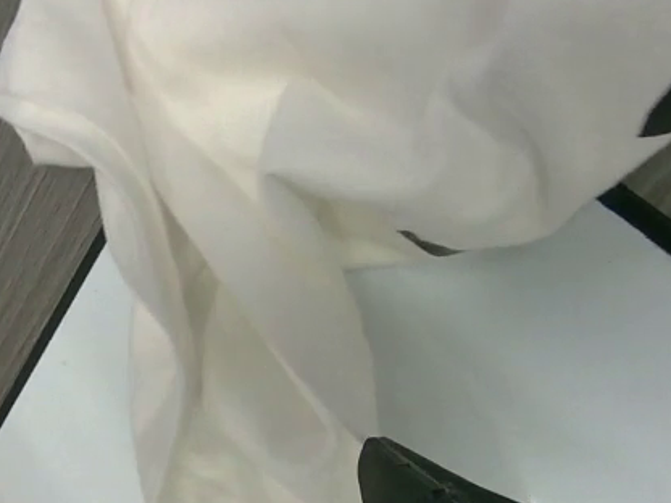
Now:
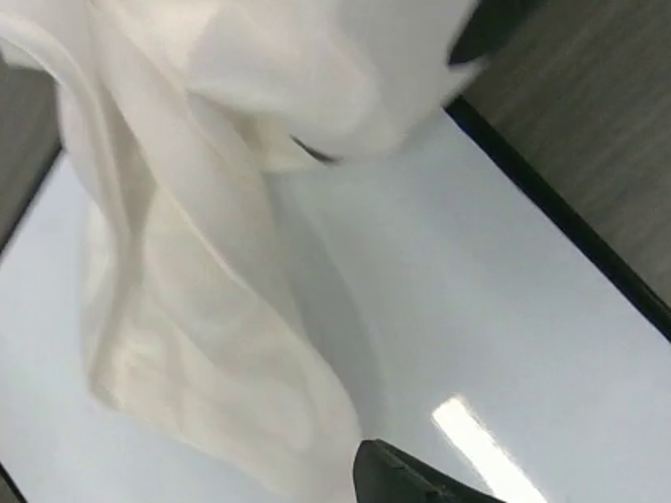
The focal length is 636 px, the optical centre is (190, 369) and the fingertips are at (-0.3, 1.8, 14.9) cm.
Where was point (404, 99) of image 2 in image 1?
[573, 176]
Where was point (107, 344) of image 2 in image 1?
[173, 474]
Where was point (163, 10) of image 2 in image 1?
[217, 92]
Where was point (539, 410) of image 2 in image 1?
out of view
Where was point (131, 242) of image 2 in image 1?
[194, 347]
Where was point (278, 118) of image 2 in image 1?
[371, 204]
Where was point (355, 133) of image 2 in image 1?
[494, 218]
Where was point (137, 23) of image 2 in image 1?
[185, 108]
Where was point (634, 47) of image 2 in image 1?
out of view
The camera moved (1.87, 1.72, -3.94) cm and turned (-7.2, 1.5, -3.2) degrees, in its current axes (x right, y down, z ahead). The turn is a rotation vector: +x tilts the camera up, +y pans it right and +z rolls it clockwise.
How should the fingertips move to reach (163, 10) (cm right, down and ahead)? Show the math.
Same point in image 1: (217, 92)
Lens distortion: small
Corrected for the turn = (217, 92) rotated by (7.2, -1.5, 3.2) degrees = (220, -7)
Parallax in x = 220 − 163 = 57 px
Pixels from centre = 220 − 190 = 30 px
Depth = (focal length × move right − pixels from centre × move ahead) ÷ parallax = (636 × 1.87 − 30 × (-3.94)) ÷ 57 = (1189.32 − (-118.2)) ÷ 57 = 1307.52 ÷ 57 = 22.9 cm
Right of the camera = (x − centre x) × depth ÷ focal length = (163 − 190) × 22.9 ÷ 636 = -1.0 cm
Down from the camera = (y − centre y) × depth ÷ focal length = (10 − 369) × 22.9 ÷ 636 = -12.9 cm
From the fingertips = (right, down, depth) − fingertips = (-1.0, -12.9, 22.9) − (-0.3, 1.8, 14.9) = (-0.7, -14.7, 8.0) cm
Is that point where the fingertips would close? no
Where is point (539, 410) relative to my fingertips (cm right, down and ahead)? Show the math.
Same point in image 1: out of view, so can't triangulate
Depth by eye ≈ 20.2 cm
Right of the camera = (x − centre x) × depth ÷ focal length = (539 − 190) × 20.2 ÷ 636 = 11.1 cm
Down from the camera = (y − centre y) × depth ÷ focal length = (410 − 369) × 20.2 ÷ 636 = 1.3 cm
From the fingertips = (right, down, depth) − fingertips = (11.1, 1.3, 20.2) − (-0.3, 1.8, 14.9) = (11.4, -0.5, 5.3) cm
Is that point where the fingertips would close? no
